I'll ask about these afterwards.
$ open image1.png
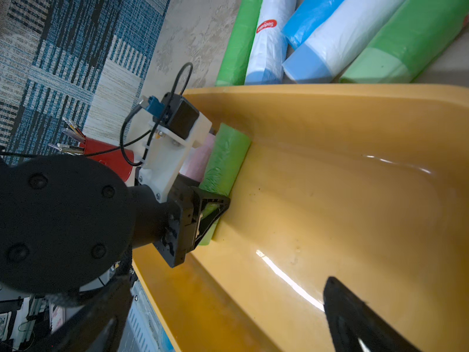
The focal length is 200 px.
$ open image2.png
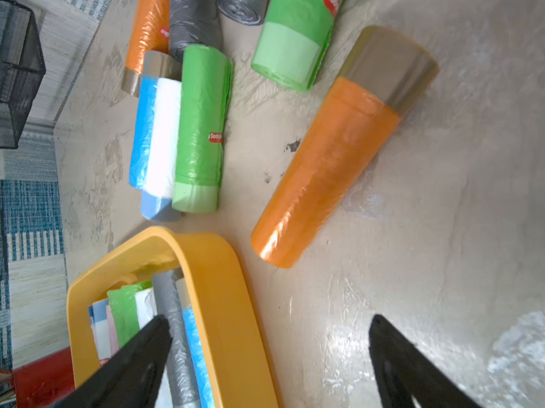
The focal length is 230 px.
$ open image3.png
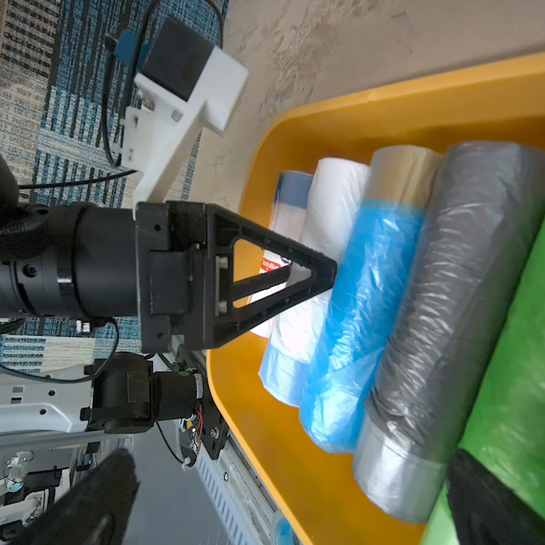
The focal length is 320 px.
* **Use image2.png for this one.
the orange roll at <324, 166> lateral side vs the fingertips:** Right
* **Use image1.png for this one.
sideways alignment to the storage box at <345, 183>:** Right: 11.1 centimeters
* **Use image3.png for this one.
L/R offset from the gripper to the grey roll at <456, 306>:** Right: 6.6 centimeters
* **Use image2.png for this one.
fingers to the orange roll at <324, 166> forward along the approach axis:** 7.2 centimeters
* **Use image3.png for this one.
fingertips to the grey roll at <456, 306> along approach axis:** 4.9 centimeters
